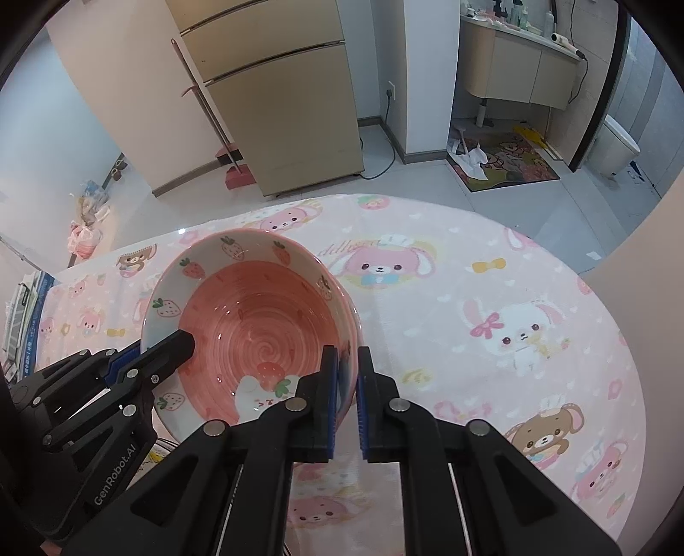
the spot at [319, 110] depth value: 86 cm.
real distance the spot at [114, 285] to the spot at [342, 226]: 32 cm.
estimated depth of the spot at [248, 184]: 135 cm.
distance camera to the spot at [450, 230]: 22 cm.
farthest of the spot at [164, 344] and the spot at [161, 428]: The spot at [161, 428].
